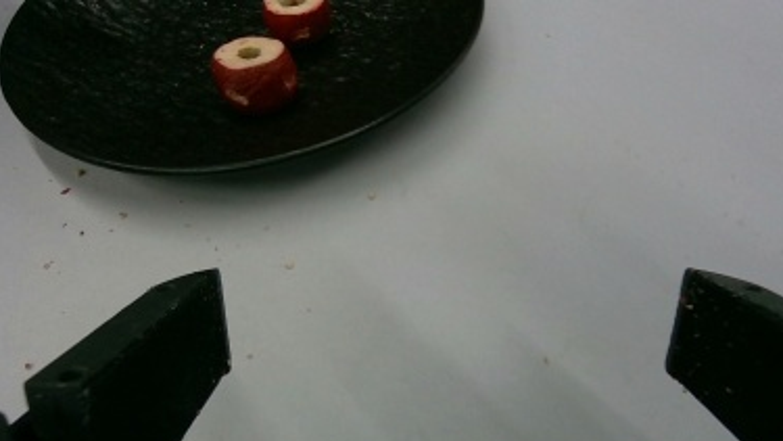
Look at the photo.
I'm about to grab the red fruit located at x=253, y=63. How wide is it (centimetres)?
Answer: Around 2.9 centimetres, I'd say.
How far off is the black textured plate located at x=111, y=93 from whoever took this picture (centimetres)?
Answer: Estimated at 18.5 centimetres.
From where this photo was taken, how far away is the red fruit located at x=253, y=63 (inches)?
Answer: Approximately 6.4 inches.
